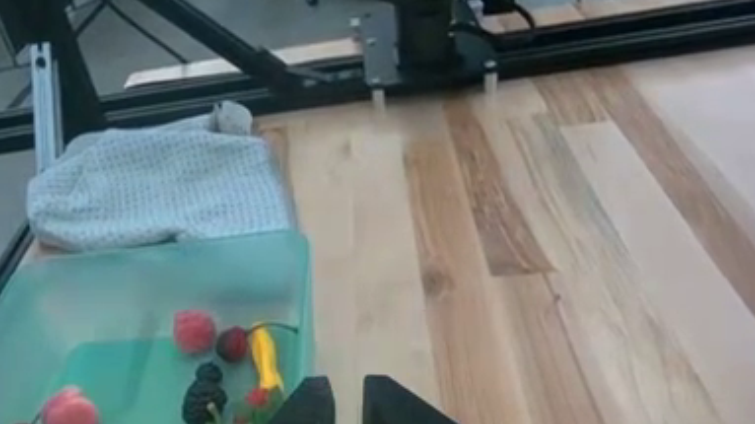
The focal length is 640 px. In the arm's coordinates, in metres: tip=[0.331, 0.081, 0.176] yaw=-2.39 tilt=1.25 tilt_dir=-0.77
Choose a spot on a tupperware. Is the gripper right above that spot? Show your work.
Tupperware: pixel (97, 306)
Where the gripper would land: below the image
Gap right in the image: about -0.163 m
Gap up in the image: about 0.248 m
Image right, in the arm's axes = (cos(yaw), sin(yaw)) = (cos(-2.39), sin(-2.39)) = (-0.731, -0.683)
Image up, in the arm's axes = (-sin(yaw), cos(yaw)) = (0.683, -0.731)
Move = gap right * image right + gap up * image up = -0.163 * (-0.731, -0.683) + 0.248 * (0.683, -0.731) = (0.289, -0.070) m
Target = tip + move = (0.331, 0.081) + (0.289, -0.070) = (0.620, 0.011) m
Distance to move = sqrt(0.289^2 + (-0.070)^2) = 0.297 m
Lined up (within 0.02 m)? 0.297 >= 0.02, so no
